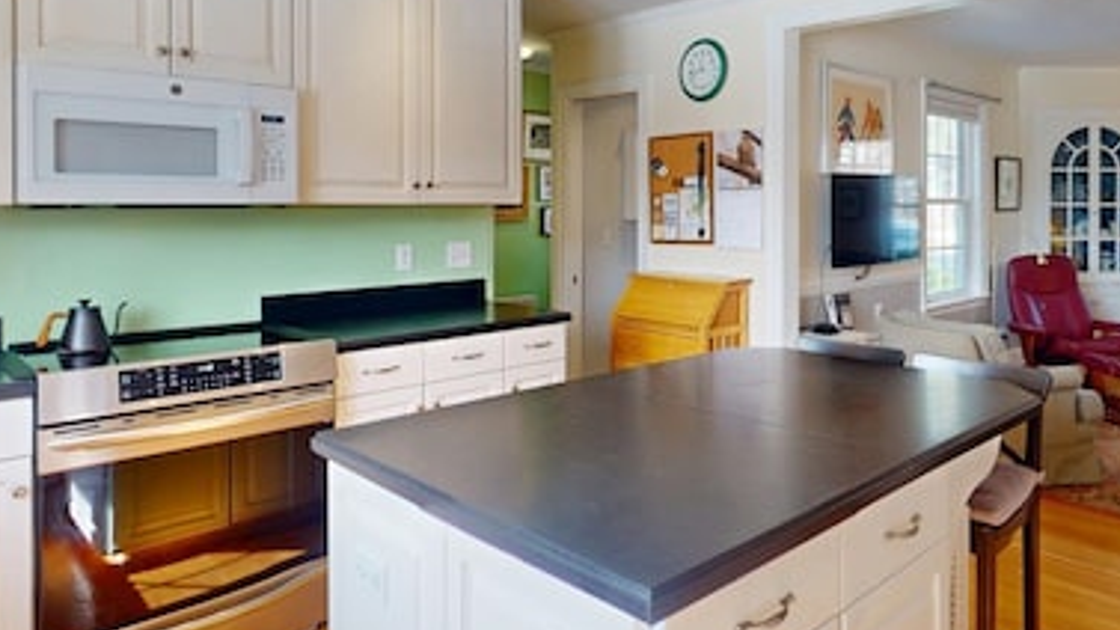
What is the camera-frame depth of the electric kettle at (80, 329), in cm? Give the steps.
Edge pixels: (36, 336), (115, 336)
True size parallel to the image plane: about 23.1 cm
Size in the image = 115 - 36 = 79 px
Focal length: about 810 px
Depth = focal length * true size / size in the image = 810 * 23.1 / 79 = 236.8 cm
